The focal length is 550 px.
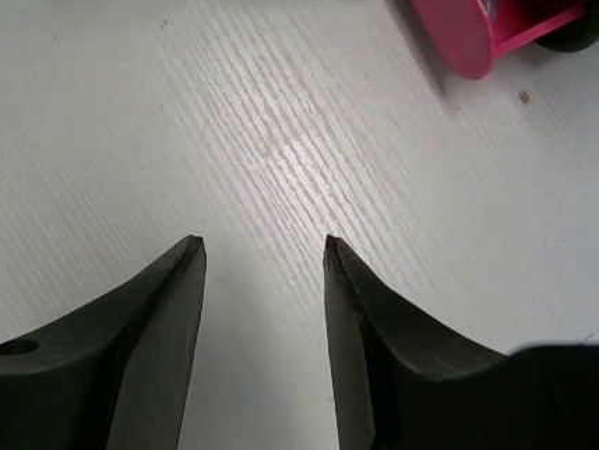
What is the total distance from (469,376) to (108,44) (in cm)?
26.0

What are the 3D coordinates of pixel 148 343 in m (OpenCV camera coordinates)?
(-0.025, 0.020, 0.091)

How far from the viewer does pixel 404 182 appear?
0.272 meters

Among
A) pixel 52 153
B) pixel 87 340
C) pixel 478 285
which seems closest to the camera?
pixel 87 340

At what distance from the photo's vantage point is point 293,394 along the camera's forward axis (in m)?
0.262

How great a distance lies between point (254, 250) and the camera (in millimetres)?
263

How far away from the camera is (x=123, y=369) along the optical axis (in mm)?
78

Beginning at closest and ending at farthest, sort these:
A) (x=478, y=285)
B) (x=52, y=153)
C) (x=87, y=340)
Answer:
(x=87, y=340)
(x=52, y=153)
(x=478, y=285)

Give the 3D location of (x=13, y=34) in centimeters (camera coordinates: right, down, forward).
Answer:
(-13.8, -9.2, 25.4)

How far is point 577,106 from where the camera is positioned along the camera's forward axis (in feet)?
0.932

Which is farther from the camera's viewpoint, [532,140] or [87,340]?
[532,140]

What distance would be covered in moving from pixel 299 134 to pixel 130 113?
8.2 cm

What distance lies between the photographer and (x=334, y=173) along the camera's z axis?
268 millimetres

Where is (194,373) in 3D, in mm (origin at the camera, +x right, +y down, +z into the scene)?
(-49, 69, 258)

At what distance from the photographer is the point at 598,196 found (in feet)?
0.930

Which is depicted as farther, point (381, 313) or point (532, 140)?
point (532, 140)

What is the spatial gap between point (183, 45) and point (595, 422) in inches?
10.30

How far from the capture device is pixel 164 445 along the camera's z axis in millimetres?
106

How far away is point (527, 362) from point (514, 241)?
0.258 meters

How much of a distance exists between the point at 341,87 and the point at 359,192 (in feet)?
0.175

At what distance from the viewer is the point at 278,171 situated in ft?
0.871
